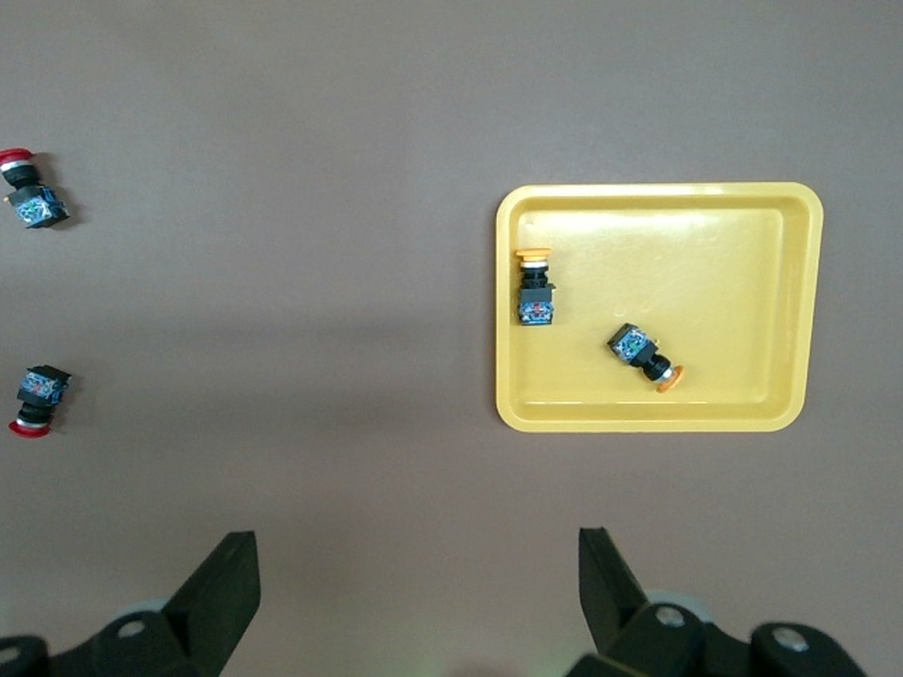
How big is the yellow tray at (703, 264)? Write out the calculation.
Physical size ≈ 33.6 cm
Edge pixels: (497, 307), (813, 307)
Apparent size = 813 − 497 = 316 px
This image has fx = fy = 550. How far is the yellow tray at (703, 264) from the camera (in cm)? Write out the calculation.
Depth = focal length × physical size ÷ apparent size = 550 × 33.6 ÷ 316 = 58.5 cm
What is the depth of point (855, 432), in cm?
61.7
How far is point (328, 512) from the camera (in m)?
0.66
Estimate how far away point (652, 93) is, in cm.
56.1
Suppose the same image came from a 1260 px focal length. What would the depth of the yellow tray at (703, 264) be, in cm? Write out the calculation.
Depth = focal length × physical size ÷ apparent size = 1260 × 33.6 ÷ 316 = 134.0 cm
